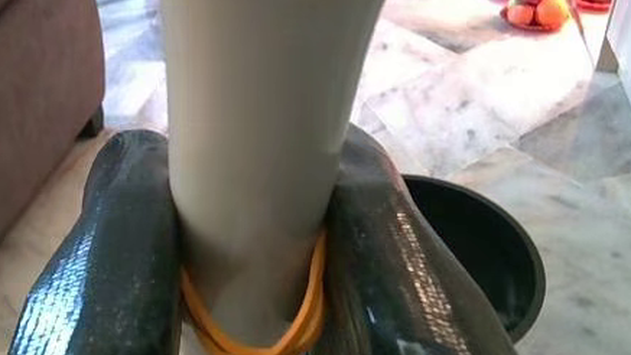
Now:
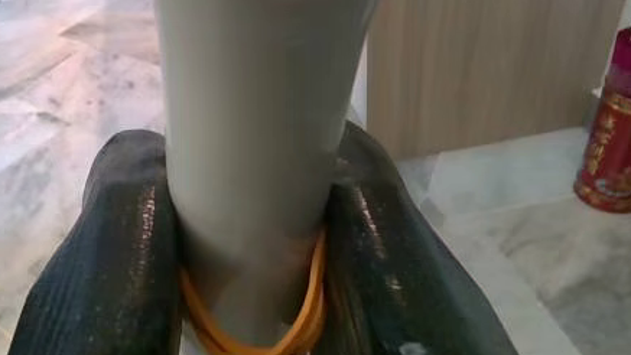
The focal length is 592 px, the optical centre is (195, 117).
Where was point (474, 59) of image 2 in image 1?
out of view
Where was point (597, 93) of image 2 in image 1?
out of view
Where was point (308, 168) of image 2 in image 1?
on the gripper
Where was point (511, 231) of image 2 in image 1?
out of view
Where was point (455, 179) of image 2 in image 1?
out of view
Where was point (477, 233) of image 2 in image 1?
out of view
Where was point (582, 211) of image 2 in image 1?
out of view
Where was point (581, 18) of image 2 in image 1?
out of view
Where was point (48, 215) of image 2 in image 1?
hidden
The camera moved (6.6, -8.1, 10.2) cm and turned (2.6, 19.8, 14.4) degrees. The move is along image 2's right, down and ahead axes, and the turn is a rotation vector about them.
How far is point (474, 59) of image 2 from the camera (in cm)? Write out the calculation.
In image 1: out of view, so can't triangulate
Estimated depth ≈ 105.8 cm
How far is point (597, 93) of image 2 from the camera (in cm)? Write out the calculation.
In image 1: out of view, so can't triangulate
Estimated depth ≈ 111.5 cm
